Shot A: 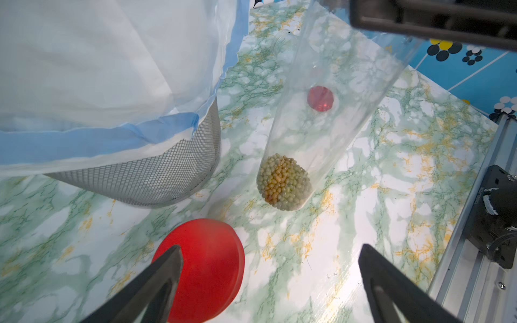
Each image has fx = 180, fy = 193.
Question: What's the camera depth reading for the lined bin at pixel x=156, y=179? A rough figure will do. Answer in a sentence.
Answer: I'd estimate 204 mm.

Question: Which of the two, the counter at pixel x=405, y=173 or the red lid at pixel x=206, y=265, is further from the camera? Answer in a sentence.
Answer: I think the counter.

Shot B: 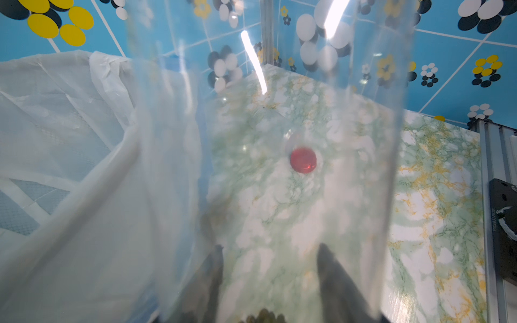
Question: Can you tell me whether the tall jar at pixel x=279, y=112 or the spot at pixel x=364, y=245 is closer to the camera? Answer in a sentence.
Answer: The spot at pixel x=364, y=245 is closest.

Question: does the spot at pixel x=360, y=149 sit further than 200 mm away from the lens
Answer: Yes.

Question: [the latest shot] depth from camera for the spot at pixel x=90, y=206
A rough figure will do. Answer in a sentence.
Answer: I'd say 75 mm.

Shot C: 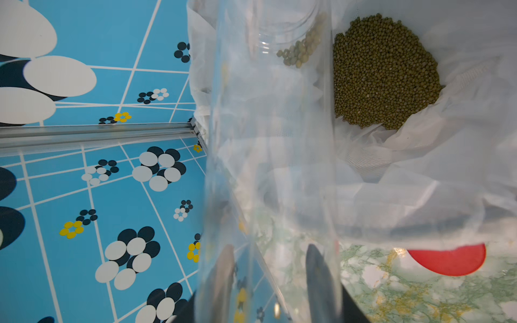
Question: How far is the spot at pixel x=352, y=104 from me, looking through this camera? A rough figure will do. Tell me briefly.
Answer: Estimated at 317 mm.

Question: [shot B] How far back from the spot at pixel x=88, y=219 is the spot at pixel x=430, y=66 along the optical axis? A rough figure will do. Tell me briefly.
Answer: 421 mm behind.

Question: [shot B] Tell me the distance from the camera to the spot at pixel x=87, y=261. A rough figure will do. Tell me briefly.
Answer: 76 mm.

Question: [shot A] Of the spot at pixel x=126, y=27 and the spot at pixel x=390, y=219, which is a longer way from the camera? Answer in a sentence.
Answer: That's the spot at pixel x=390, y=219.

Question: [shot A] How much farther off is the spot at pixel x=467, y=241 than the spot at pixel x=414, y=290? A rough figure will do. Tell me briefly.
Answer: Estimated 246 mm.

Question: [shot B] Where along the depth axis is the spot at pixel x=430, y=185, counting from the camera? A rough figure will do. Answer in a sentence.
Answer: I'd estimate 385 mm.

